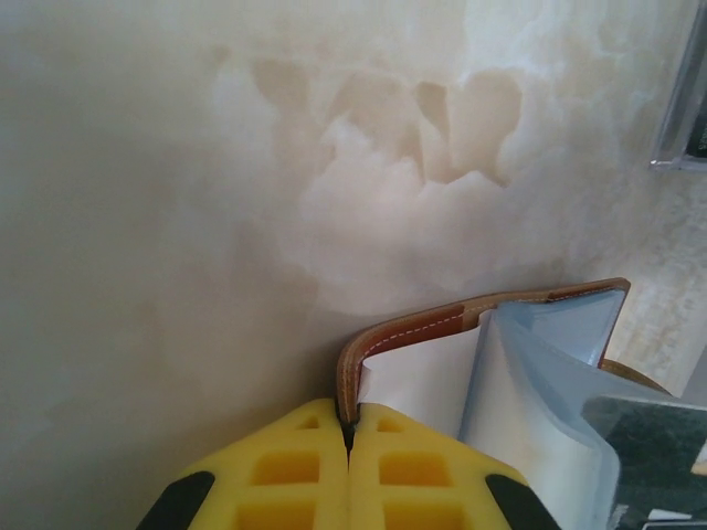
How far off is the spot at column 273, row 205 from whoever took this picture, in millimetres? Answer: 75
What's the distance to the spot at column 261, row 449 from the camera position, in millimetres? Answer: 70
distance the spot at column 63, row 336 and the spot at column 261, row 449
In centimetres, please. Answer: 3.4
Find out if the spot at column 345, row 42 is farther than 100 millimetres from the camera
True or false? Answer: False.
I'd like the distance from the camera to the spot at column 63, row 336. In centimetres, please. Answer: 6.0
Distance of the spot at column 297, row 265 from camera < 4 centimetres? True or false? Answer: False.
